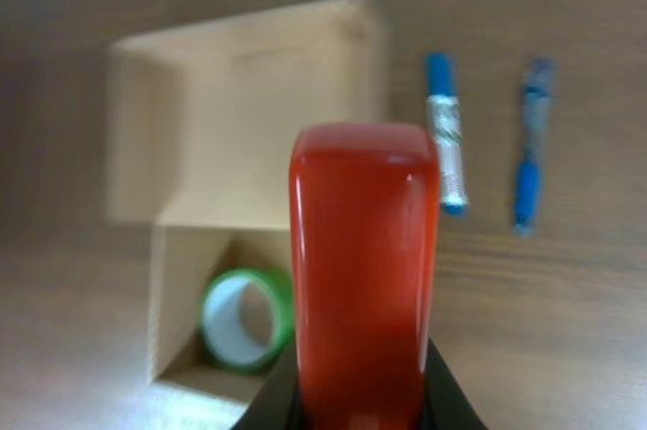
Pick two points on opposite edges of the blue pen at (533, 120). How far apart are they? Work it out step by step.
Physical size ≈ 14.7 cm
Edge pixels: (521, 234), (541, 58)
Apparent size = √((541 - 521)² + (234 - 58)²) = 177 px
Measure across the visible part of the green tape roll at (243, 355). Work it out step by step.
Physical size ≈ 9.0 cm
Edge pixels: (247, 269), (247, 372)
Apparent size = 372 - 269 = 103 px
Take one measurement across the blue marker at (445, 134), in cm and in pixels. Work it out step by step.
Physical size ≈ 14.2 cm
Edge pixels: (437, 53), (453, 215)
Apparent size = √((453 - 437)² + (215 - 53)²) = 163 px
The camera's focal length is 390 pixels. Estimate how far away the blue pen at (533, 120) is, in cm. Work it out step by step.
Distance = focal length · physical size / apparent size = 390 · 14.7 / 177 = 32.4 cm
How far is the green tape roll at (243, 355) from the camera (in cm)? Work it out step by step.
Distance = focal length · physical size / apparent size = 390 · 9.0 / 103 = 34.1 cm
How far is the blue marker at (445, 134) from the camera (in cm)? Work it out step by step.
Distance = focal length · physical size / apparent size = 390 · 14.2 / 163 = 34.0 cm
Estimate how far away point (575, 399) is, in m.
0.305
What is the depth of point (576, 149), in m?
0.312
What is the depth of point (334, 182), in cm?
6.0
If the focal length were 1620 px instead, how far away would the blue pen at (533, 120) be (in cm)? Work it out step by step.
Distance = focal length · physical size / apparent size = 1620 · 14.7 / 177 = 134.5 cm
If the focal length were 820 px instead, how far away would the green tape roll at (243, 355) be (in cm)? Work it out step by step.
Distance = focal length · physical size / apparent size = 820 · 9.0 / 103 = 71.7 cm
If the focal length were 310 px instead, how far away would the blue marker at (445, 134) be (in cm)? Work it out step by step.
Distance = focal length · physical size / apparent size = 310 · 14.2 / 163 = 27.0 cm
